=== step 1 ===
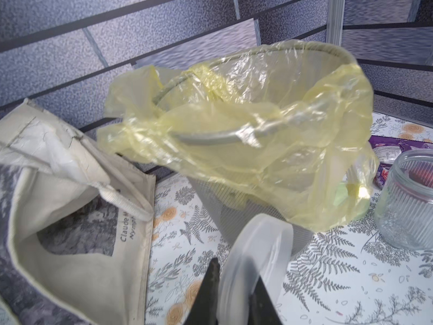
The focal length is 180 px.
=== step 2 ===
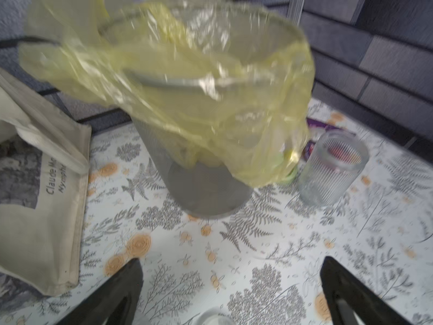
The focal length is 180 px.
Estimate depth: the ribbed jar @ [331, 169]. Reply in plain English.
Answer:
As far as I can tell, the ribbed jar @ [331, 169] is 0.275 m from the camera.
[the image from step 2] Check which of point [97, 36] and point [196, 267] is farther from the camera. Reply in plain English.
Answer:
For point [97, 36] versus point [196, 267], the deeper object is point [196, 267].
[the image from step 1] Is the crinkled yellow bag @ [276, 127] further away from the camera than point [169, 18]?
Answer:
nope
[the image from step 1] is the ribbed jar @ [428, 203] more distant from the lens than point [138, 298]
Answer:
nope
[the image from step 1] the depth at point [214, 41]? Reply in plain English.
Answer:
The depth of point [214, 41] is 0.494 m.
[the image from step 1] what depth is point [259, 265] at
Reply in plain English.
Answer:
The scene depth at point [259, 265] is 0.091 m.
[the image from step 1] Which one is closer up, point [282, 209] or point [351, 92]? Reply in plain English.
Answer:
Of point [282, 209] and point [351, 92], the lower depth value goes to point [351, 92].
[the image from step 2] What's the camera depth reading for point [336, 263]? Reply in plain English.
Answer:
The depth of point [336, 263] is 0.083 m.
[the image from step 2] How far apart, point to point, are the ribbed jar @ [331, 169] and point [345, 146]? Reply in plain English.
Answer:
Between the ribbed jar @ [331, 169] and point [345, 146], the distance is 0.052 m.
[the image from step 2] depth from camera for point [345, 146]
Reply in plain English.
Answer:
The estimated depth of point [345, 146] from the camera is 0.292 m.
